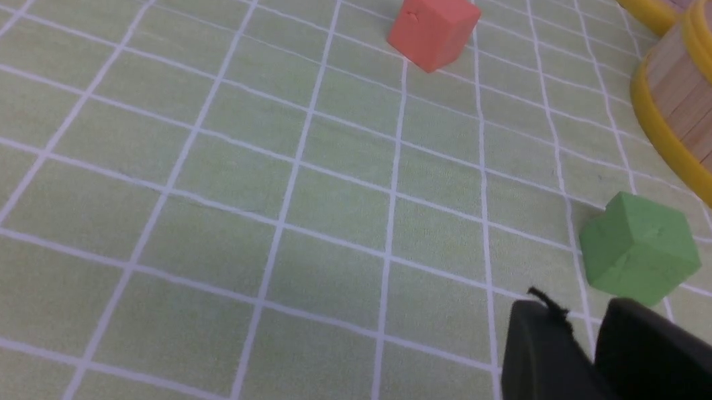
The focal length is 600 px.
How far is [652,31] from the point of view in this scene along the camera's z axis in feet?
1.702

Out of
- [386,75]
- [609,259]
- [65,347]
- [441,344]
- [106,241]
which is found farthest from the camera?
[386,75]

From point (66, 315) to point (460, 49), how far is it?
274mm

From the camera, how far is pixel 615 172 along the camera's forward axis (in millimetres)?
362

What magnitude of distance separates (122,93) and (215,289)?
107 mm

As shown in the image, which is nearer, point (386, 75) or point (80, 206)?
point (80, 206)

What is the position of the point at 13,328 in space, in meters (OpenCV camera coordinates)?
(-0.106, 0.040, 0.187)

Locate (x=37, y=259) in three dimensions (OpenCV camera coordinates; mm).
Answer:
(-108, 20, 204)

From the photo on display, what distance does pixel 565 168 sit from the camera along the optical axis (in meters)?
0.347

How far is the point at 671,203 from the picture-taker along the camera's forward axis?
1.183 ft

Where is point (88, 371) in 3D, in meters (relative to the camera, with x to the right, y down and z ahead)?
(-0.083, 0.053, 0.186)

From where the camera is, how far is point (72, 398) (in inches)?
7.08

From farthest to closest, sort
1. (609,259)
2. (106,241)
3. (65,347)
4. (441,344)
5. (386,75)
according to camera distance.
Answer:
(386,75) → (609,259) → (441,344) → (106,241) → (65,347)

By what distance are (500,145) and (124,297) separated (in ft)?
0.717

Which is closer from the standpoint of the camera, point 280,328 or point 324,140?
point 280,328

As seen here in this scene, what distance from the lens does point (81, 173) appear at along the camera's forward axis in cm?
23.2

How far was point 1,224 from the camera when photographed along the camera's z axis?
208 mm

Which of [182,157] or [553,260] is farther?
[553,260]

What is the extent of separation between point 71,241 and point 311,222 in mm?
93

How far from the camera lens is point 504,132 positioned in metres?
0.350

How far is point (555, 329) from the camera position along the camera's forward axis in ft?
0.338

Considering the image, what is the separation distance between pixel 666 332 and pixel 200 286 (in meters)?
0.158

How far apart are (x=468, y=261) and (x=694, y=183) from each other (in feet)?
0.615
